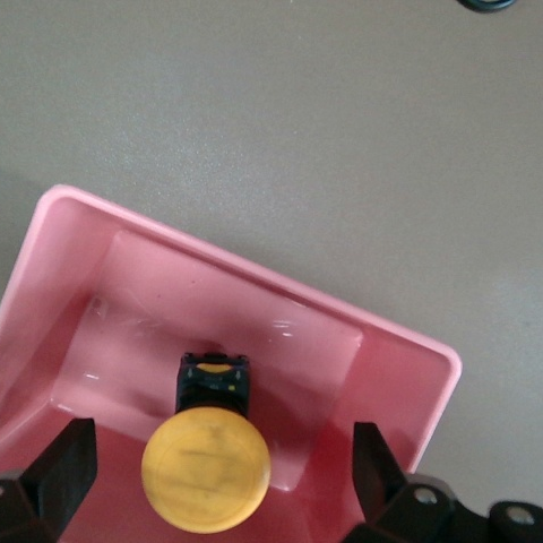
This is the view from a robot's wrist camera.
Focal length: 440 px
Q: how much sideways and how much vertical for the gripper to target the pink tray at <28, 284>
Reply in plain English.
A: 0.061 metres to the left and 0.059 metres up to line up with the pink tray at <28, 284>.
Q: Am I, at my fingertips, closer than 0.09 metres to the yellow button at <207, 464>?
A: Yes
